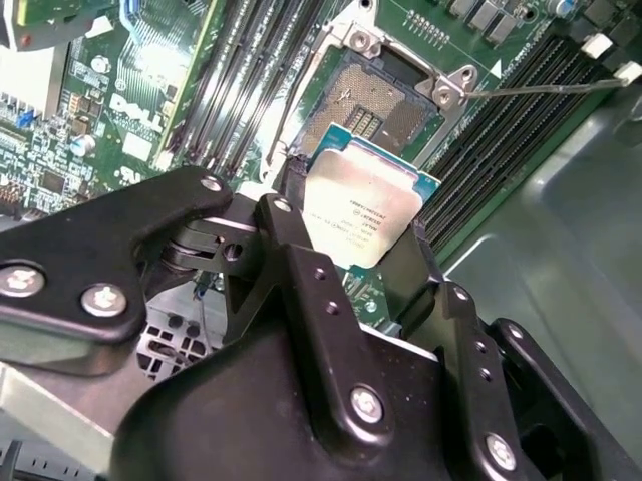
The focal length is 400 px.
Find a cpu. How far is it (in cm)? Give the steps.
Position in the image: (366, 200)
Edge pixels: (306, 175), (403, 231)
Apparent size = √((403 − 306)² + (231 − 175)²) = 112 px
Real size ≈ 4.3 cm
Distance = focal length × real size / apparent size = 400 × 4.3 / 112 = 15.4 cm
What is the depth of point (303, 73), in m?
0.18
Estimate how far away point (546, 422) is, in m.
0.09
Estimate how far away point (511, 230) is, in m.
0.21
